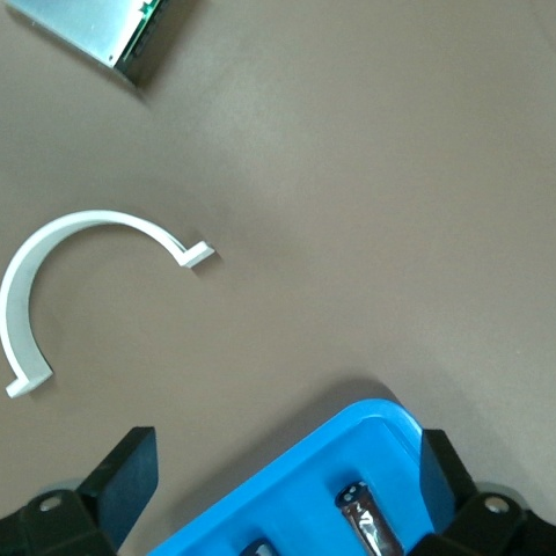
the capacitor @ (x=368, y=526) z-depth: 0.35 m
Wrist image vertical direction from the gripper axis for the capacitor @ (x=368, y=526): down
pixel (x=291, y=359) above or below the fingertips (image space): above
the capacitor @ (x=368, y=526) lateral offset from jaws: 0.05 m right
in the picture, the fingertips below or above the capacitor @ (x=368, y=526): above
